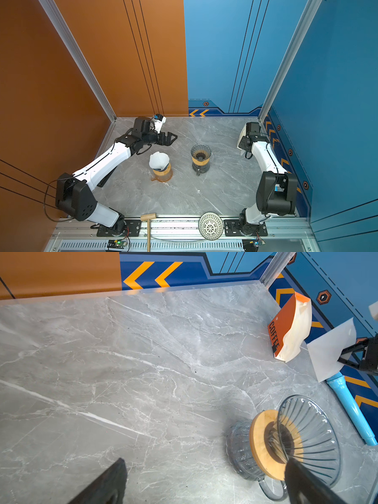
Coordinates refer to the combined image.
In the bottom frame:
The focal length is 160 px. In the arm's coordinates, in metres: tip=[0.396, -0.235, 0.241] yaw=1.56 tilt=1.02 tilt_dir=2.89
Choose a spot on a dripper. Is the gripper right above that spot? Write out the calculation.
Dripper: at (308, 434)
Where the gripper would land: (158, 471)
Error right in the image ≈ 0.211 m
Error up in the image ≈ 0.046 m
Image right, in the arm's axes = (cos(yaw), sin(yaw)) = (cos(1.56), sin(1.56)) = (0.011, 1.000)
Image up, in the arm's axes = (-sin(yaw), cos(yaw)) = (-1.000, 0.011)
Move = error right × image right + error up × image up = 0.211 × (0.011, 1.000) + 0.046 × (-1.000, 0.011) = (-0.044, 0.212) m
Goal = tip + move = (0.396, -0.235) + (-0.044, 0.212) = (0.352, -0.023) m
Length of the move = √((-0.044)² + 0.212²) = 0.217 m
Lined up (within 0.02 m)? 0.217 ≥ 0.02, so no
